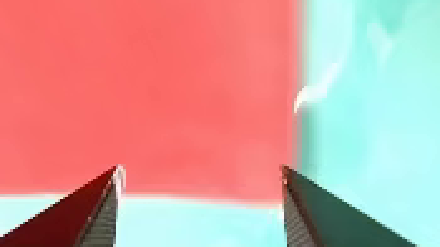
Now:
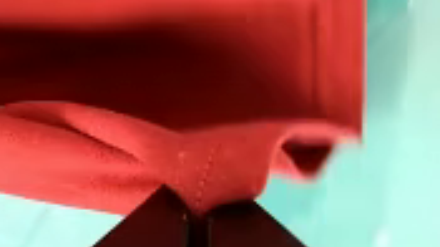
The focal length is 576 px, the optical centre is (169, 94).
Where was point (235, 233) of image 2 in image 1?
on the gripper
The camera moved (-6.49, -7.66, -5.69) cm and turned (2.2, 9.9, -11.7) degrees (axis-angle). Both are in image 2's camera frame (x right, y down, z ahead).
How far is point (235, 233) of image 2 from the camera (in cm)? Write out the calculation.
In image 1: it moves with the camera, so can't triangulate
Depth by eye: about 12.1 cm
